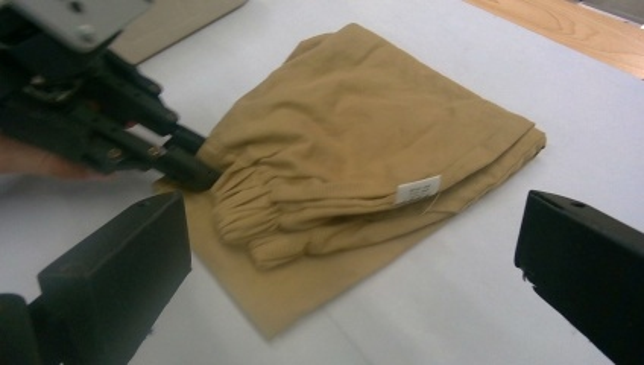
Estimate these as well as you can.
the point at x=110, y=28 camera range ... 14 centimeters
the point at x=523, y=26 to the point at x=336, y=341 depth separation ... 15 centimeters
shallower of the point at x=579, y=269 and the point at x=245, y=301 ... The point at x=579, y=269
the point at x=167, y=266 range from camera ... 8 centimeters
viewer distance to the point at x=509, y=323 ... 18 centimeters
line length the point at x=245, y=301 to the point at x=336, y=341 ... 6 centimeters
